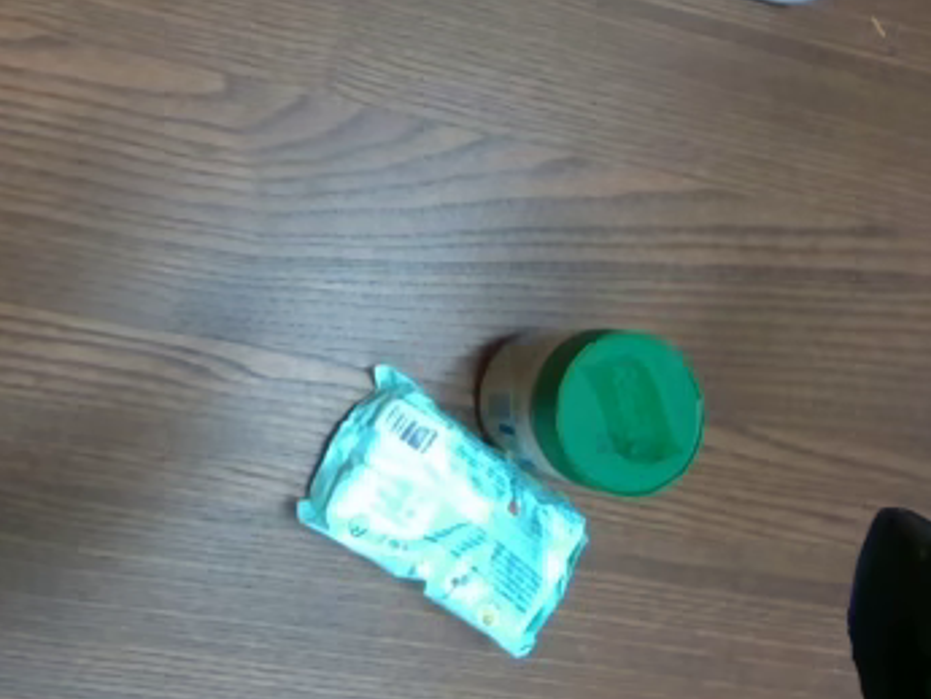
Teleop here, how wide is the teal pack at (x=425, y=503) so I can set the jaws? I need it in cm. Number only. 6.7
What is the length of the teal pack at (x=425, y=503) at its widest or tallest, whichever is longer? I need it in cm. Number only. 12.1
